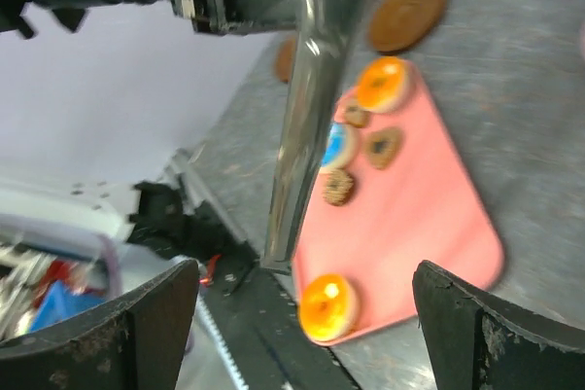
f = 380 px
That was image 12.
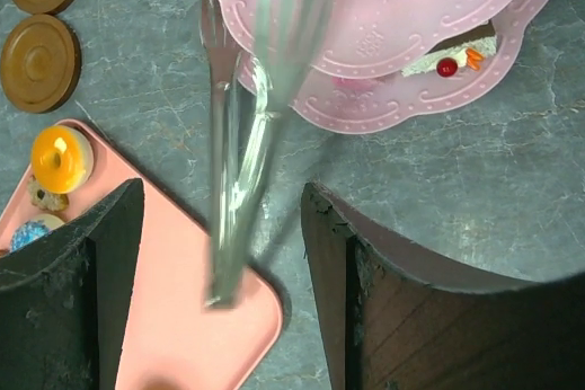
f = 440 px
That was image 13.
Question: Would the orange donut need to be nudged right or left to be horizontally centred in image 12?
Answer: left

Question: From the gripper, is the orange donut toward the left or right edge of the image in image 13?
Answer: left

